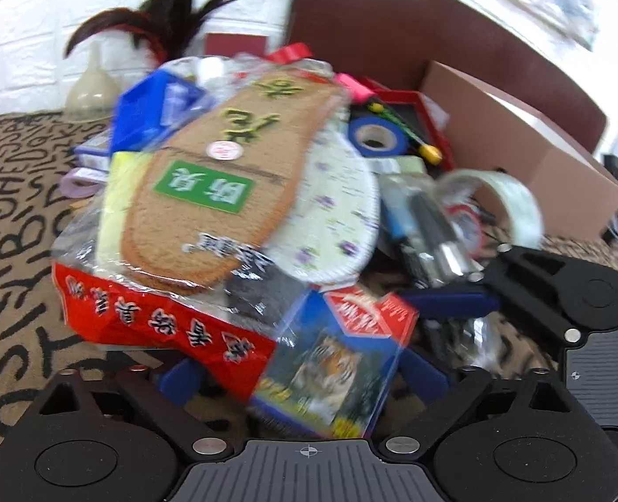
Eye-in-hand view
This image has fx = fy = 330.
What's the depth of the point at (559, 219) in this frame, in millimetres? No need to be exact. Reply in plain English.
Answer:
Its depth is about 339mm.
How far off is the insole pack at (204, 202) from whoever took this picture, in millimetres? No need to be exact. Reply in plain English.
Answer:
It's about 134mm away.
Depth estimate for the point at (454, 145), please. (in millimetres) No need to be exact. Reply in plain English.
Answer:
It's about 396mm away.
